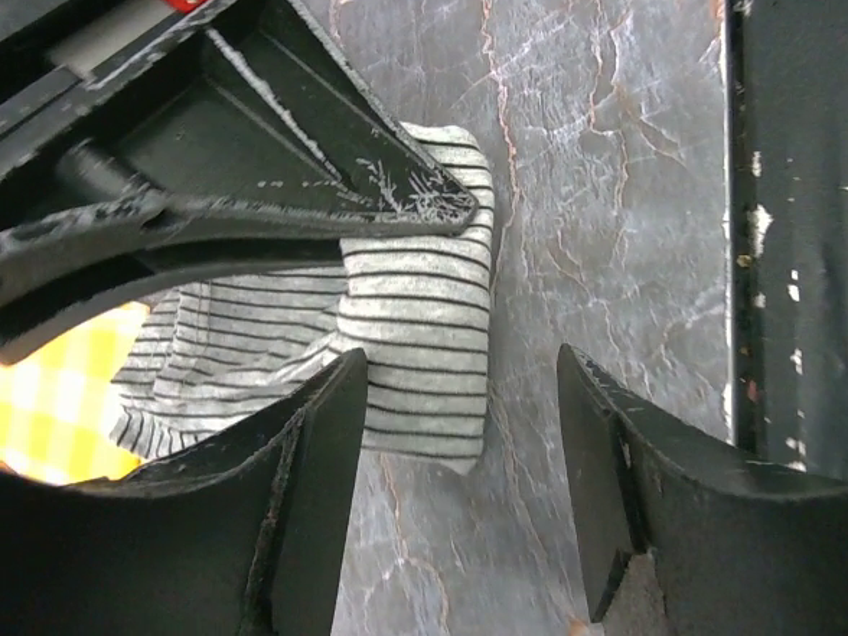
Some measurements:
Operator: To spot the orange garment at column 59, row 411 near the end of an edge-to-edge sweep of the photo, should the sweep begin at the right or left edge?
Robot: right
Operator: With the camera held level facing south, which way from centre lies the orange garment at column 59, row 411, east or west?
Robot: east
